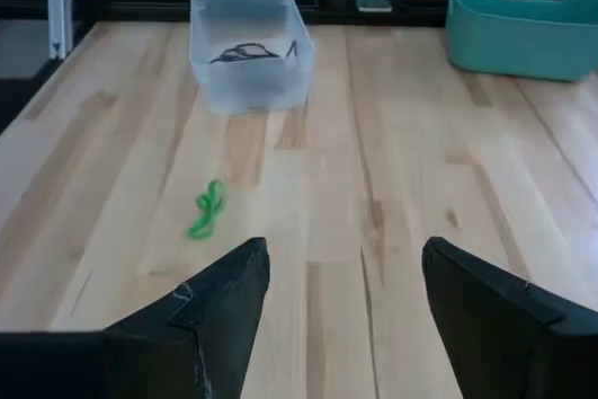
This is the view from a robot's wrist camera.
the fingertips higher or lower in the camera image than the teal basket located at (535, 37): lower
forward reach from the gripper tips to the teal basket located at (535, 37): 361 mm
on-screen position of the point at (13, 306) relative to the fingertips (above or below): below
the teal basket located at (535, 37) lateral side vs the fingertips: right
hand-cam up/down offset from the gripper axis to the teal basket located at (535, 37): up 75 mm
